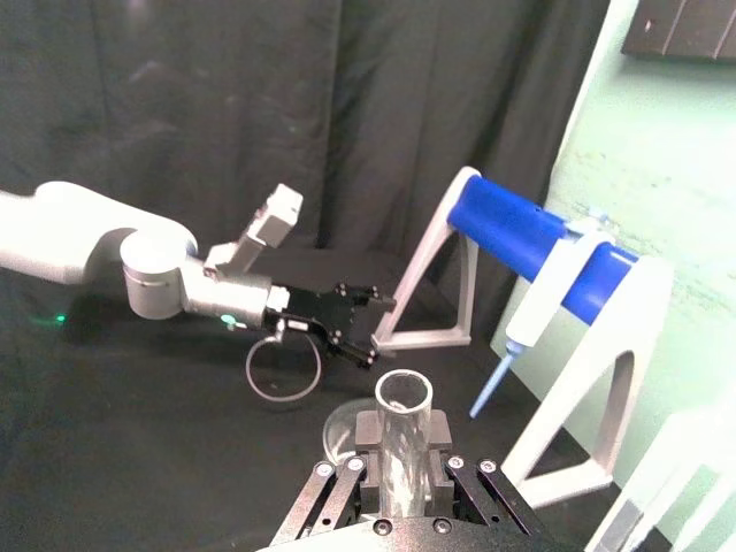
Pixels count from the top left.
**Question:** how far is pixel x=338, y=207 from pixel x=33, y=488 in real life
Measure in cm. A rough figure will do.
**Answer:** 69 centimeters.

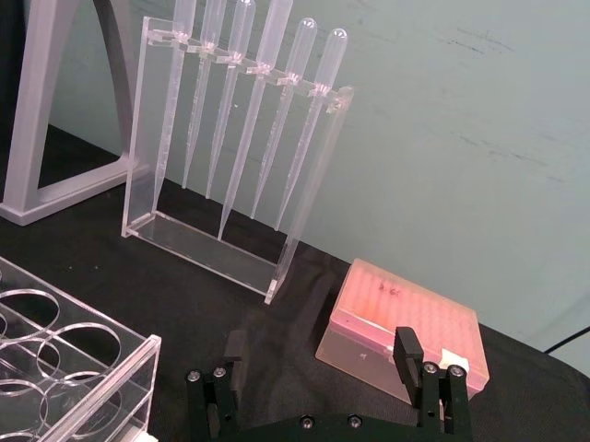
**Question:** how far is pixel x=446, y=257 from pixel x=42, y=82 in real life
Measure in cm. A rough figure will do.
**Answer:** 65 centimeters.

